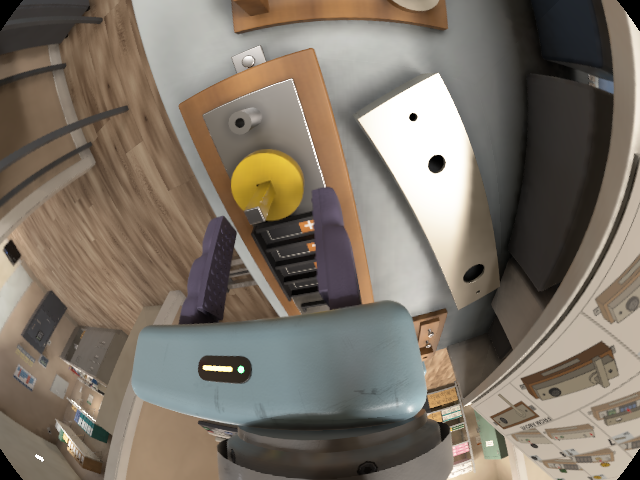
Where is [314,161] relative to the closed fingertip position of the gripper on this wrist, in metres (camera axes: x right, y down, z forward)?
(0.000, -0.028, 0.018)

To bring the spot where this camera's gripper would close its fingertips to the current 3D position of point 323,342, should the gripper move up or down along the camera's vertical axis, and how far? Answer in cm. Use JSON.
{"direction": "down", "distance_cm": 4.5}

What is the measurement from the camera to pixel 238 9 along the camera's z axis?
0.311 ft

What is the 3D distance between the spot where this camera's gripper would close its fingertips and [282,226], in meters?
0.045

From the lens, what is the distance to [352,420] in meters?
0.041

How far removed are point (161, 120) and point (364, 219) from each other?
120.3 centimetres

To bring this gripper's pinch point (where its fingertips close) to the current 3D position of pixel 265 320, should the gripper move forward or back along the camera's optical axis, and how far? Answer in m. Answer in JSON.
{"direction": "back", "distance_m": 0.054}

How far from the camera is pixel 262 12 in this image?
0.096 metres

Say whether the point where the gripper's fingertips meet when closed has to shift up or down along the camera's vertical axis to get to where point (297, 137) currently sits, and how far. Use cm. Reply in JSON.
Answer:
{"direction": "up", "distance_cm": 4.1}

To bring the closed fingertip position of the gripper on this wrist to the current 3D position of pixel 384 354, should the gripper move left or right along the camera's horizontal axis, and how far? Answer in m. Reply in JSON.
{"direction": "right", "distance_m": 0.018}

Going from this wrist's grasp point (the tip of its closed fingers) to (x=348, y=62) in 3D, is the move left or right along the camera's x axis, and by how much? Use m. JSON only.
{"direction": "right", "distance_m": 0.023}

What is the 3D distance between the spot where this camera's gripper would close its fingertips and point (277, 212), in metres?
0.027

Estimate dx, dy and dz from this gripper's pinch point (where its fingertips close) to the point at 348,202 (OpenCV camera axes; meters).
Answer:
(0.022, -0.006, 0.038)

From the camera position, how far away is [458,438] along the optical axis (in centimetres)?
269.3

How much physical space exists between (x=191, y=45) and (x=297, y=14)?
85 millimetres

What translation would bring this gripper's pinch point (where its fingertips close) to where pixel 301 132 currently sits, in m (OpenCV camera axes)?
(-0.008, -0.043, 0.007)

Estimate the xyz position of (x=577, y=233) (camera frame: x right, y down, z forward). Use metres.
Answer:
(0.246, -0.006, 0.119)

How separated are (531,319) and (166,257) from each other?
5.987 feet

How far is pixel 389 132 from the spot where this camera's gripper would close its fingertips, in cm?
7.3

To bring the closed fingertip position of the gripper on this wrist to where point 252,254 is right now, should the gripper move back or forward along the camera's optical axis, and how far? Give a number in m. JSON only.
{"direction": "forward", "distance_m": 0.067}
